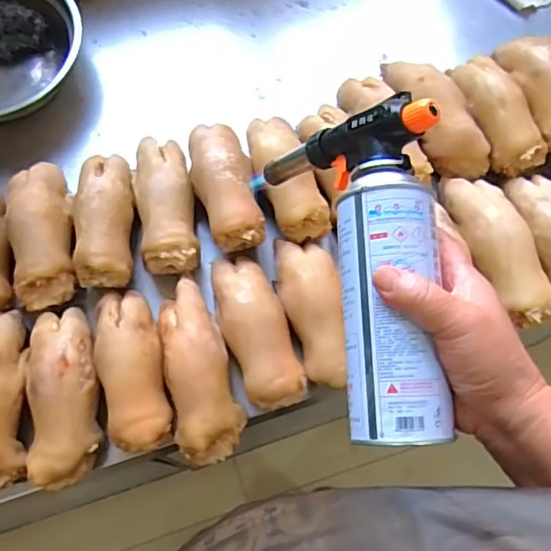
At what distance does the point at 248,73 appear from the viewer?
2.345ft

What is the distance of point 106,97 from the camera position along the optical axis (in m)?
0.704

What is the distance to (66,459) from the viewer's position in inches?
19.31

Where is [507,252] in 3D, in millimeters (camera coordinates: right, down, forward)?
(225, -22, 550)

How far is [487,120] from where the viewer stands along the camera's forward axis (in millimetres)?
621

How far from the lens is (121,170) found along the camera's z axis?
1.935ft

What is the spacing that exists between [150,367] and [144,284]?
0.403ft

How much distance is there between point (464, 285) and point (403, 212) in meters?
0.059

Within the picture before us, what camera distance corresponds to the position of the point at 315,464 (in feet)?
4.000

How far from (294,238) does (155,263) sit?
0.142m

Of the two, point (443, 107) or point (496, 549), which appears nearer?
point (496, 549)

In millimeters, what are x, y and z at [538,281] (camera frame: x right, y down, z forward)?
(255, 6, 550)

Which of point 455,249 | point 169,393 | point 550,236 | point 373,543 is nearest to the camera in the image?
point 373,543

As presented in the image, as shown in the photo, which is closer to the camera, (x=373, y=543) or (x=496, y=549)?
(x=496, y=549)

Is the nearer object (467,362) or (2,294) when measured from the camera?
(467,362)

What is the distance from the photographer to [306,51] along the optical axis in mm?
725

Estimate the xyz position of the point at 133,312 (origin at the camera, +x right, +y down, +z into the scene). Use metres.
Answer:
(-0.133, 0.034, 0.532)

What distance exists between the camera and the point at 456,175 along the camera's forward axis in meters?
0.636

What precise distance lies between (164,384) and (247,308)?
4.04 inches

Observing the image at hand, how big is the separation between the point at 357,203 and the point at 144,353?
25.6 cm

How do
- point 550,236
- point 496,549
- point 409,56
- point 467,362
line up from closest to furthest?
point 496,549, point 467,362, point 550,236, point 409,56

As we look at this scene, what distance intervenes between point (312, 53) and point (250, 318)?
38.9 cm

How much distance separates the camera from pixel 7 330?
1.749ft
